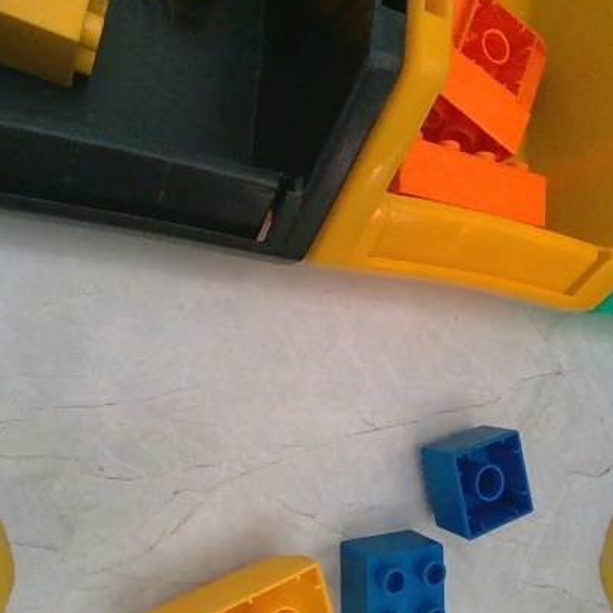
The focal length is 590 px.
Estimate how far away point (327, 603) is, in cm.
18.4
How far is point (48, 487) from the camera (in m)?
0.174
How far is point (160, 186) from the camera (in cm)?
15.0
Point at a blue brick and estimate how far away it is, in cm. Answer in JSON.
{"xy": [393, 573], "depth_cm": 19.8}
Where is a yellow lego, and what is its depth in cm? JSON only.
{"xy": [23, 15], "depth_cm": 14.5}
